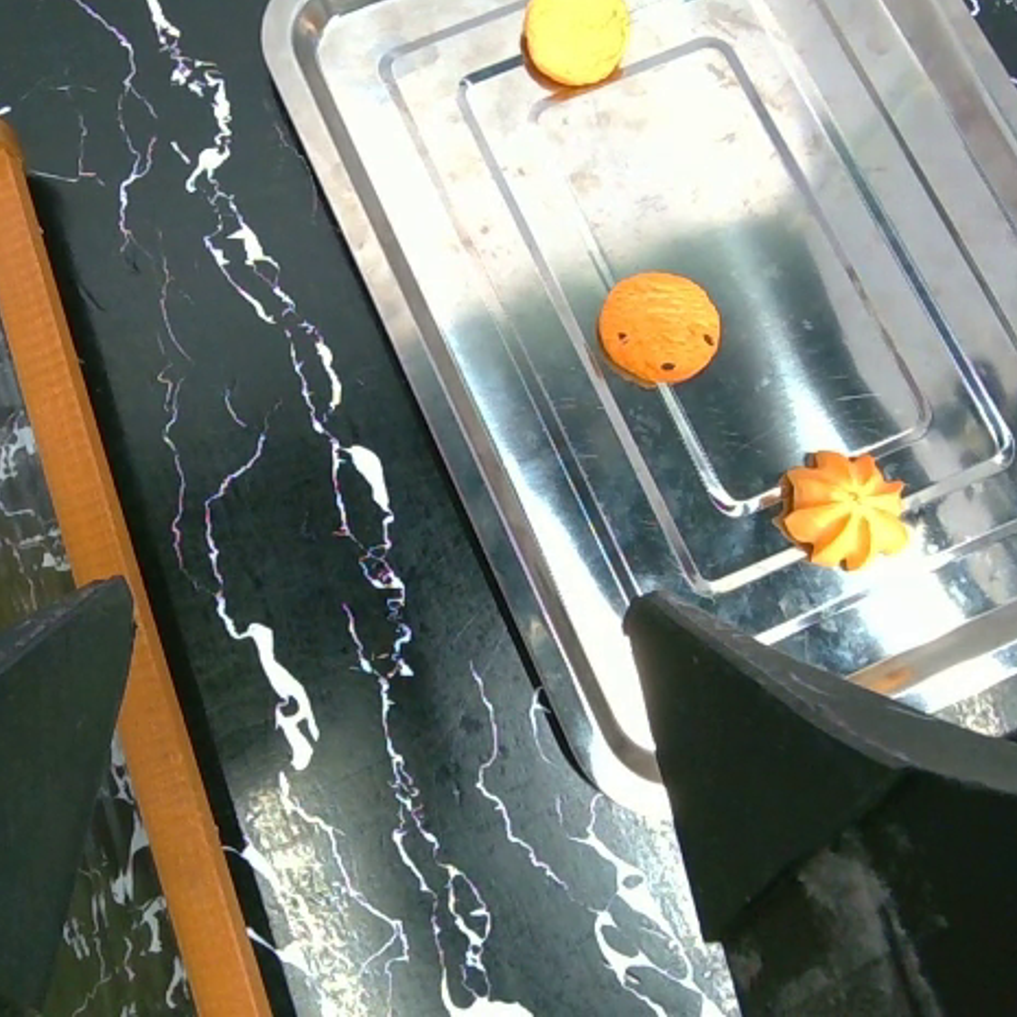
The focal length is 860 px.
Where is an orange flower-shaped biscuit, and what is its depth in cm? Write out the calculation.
Location: (843, 504)
Endpoints: (786, 511), (899, 511)
Size in pixels = 899 - 786 = 113 px
Actual size ≈ 3.8 cm
Distance = focal length × actual size / size in pixels = 860 × 3.8 / 113 = 28.9 cm
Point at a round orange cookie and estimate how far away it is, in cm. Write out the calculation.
Location: (659, 326)
Endpoints: (600, 328), (720, 328)
Size in pixels = 720 - 600 = 120 px
Actual size ≈ 4.4 cm
Distance = focal length × actual size / size in pixels = 860 × 4.4 / 120 = 31.5 cm
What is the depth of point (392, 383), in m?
0.316
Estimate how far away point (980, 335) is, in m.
0.317
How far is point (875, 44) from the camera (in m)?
0.338
